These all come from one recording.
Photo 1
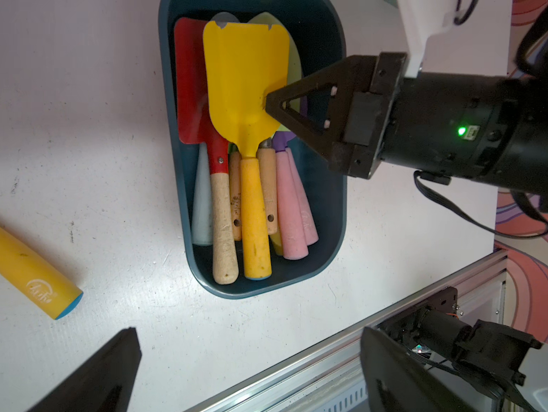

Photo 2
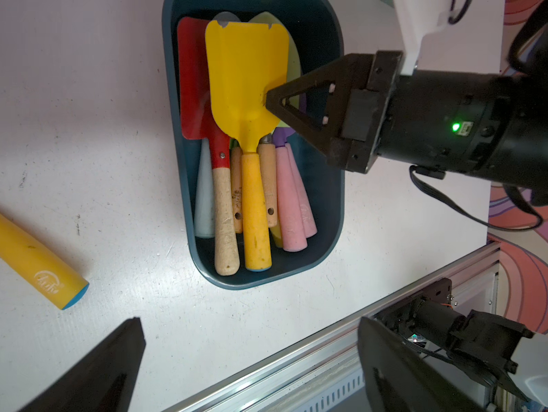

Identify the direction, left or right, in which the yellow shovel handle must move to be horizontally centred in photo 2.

right

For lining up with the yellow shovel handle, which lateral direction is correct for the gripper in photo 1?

left

